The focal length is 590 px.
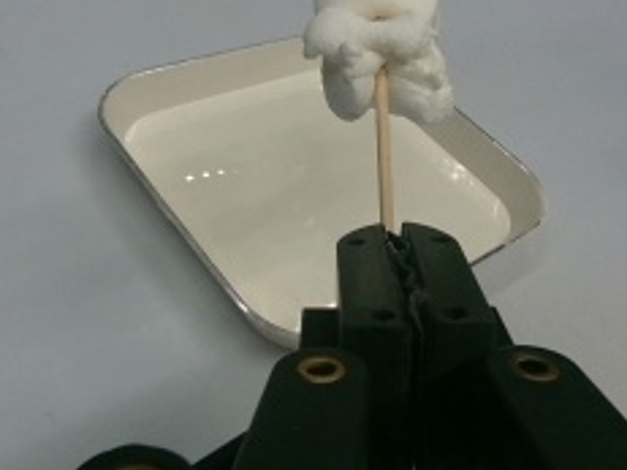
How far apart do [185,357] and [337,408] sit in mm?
136

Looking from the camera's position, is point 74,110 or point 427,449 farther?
point 74,110

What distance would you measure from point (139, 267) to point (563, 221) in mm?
189

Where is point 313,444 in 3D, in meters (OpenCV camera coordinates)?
(0.000, 0.021, 0.060)

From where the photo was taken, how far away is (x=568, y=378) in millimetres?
69

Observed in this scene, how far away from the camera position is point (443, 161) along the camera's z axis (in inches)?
11.07

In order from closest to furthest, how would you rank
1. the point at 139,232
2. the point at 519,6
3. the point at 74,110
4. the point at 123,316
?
the point at 123,316 → the point at 139,232 → the point at 74,110 → the point at 519,6

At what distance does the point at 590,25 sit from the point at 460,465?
425mm

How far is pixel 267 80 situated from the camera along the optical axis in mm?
295

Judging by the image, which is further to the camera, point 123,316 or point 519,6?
point 519,6

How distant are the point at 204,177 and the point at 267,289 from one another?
0.060 meters

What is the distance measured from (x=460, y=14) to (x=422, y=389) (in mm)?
363

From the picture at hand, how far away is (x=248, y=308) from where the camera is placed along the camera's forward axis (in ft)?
0.617

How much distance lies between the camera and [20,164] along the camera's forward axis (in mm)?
235

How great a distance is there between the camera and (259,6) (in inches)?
13.70

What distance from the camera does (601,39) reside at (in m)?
0.407

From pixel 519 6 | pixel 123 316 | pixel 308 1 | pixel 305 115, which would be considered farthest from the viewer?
pixel 519 6

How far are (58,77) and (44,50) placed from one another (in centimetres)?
2.3

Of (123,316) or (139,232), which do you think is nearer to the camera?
(123,316)

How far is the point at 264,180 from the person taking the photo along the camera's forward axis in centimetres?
25.1

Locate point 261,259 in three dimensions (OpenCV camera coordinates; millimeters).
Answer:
(-19, 9, 223)

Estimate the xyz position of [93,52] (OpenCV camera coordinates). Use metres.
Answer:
(-0.106, -0.087, 0.291)

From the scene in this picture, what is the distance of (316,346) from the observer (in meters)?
0.085
